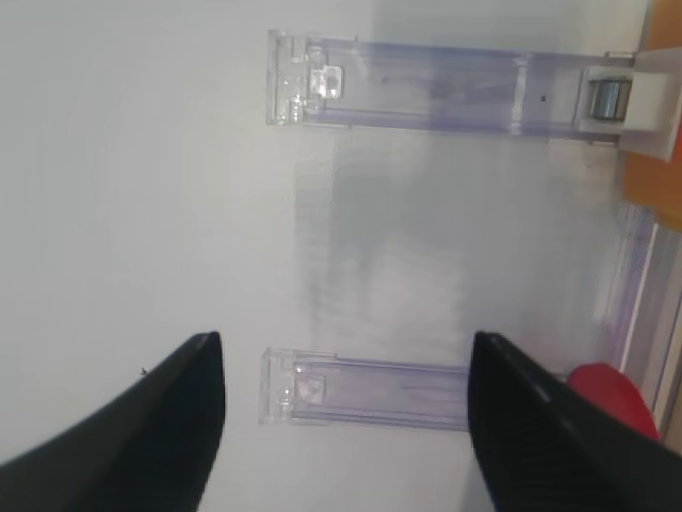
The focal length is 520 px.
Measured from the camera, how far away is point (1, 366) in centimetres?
27.4

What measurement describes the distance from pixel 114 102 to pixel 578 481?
0.234 metres

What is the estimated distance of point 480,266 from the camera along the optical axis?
249 mm

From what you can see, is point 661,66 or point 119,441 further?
point 661,66

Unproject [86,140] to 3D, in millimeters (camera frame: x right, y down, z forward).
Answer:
(-118, -42, 243)

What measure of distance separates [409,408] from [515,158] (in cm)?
13.5

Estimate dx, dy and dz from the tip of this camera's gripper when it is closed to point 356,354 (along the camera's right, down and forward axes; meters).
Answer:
(0.006, 0.034, 0.142)

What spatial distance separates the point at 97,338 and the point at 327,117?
0.162 m

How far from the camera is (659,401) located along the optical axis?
0.856 ft

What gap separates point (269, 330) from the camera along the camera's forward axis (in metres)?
0.262

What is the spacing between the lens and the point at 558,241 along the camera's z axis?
0.801 feet

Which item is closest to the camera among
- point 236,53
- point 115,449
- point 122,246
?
point 115,449

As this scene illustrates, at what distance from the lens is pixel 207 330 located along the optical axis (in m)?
0.264

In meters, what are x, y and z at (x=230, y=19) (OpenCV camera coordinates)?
(-0.048, -0.092, 0.227)

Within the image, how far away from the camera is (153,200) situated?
24.8 centimetres

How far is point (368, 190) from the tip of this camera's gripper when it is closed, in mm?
131

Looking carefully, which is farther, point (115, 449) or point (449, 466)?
point (449, 466)

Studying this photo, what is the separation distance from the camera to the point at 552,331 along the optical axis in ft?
0.838

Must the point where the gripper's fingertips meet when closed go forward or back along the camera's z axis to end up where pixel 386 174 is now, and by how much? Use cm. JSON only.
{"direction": "forward", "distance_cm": 12.0}

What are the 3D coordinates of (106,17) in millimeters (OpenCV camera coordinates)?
(-103, -93, 230)

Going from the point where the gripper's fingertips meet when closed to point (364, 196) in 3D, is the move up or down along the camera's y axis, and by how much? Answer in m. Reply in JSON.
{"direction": "up", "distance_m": 0.044}

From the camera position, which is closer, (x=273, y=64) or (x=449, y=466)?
(x=273, y=64)

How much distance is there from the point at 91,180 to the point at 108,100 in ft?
0.126

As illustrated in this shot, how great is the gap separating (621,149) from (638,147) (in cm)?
2.2

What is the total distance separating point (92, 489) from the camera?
2.46 inches

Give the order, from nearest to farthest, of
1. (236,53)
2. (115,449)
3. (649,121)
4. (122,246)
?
(115,449)
(649,121)
(236,53)
(122,246)

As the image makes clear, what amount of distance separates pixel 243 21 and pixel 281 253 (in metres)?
0.105
